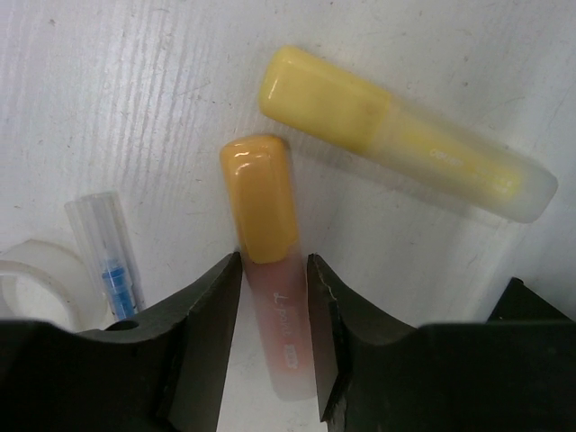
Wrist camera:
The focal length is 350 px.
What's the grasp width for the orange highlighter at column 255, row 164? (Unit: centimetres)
2.3 cm.
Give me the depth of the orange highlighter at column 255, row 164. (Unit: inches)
4.8 in.
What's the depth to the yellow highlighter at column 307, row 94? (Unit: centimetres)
11.3 cm.
